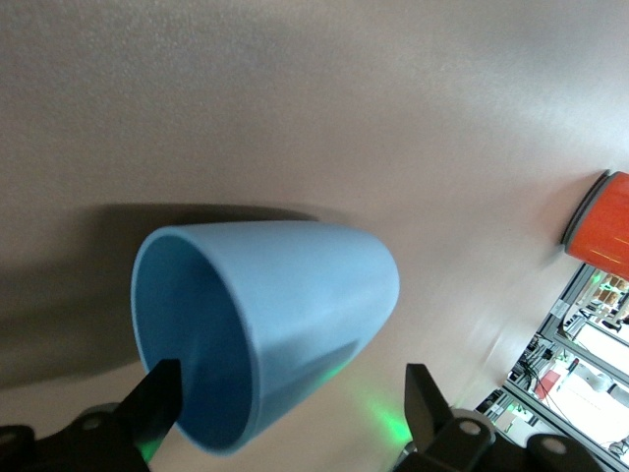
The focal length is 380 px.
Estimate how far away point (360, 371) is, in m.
0.365
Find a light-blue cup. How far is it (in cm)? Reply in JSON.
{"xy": [262, 307], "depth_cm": 11.6}
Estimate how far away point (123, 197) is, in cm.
13.2
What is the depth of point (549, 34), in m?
0.292
